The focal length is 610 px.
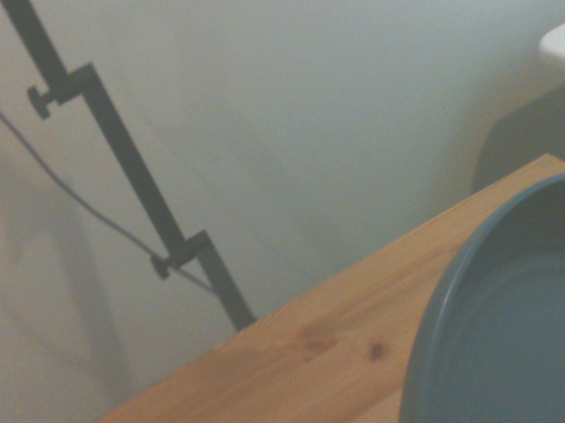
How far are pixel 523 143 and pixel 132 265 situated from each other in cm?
70.9

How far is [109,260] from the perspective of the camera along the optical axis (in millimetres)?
880

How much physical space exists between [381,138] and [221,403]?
1.774ft

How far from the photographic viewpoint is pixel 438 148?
1034 mm

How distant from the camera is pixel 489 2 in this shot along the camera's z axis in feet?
3.097

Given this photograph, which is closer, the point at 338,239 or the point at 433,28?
the point at 433,28

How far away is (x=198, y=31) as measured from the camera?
2.611 ft

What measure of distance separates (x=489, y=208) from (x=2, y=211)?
0.600 metres

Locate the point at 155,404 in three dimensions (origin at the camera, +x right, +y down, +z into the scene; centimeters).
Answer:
(-12.6, 19.2, 61.0)

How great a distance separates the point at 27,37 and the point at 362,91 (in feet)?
1.597

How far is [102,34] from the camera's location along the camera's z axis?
75.3 cm

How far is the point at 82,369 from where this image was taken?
37.13 inches

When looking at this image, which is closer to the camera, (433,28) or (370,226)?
(433,28)

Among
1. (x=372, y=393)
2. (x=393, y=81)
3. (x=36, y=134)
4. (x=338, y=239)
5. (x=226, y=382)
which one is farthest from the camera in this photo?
(x=338, y=239)

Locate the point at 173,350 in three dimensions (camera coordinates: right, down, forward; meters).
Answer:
(-0.177, 0.226, 0.994)

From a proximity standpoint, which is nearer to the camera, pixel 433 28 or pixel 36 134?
pixel 36 134

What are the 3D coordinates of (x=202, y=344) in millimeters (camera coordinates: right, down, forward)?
(-132, 220, 1010)

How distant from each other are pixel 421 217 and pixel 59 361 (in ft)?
2.105

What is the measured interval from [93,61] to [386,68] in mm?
426

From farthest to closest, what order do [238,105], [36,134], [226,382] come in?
1. [238,105]
2. [36,134]
3. [226,382]

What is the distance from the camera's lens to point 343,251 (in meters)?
1.046

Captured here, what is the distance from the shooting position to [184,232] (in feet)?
2.996

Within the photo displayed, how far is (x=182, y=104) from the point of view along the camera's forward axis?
0.831 m
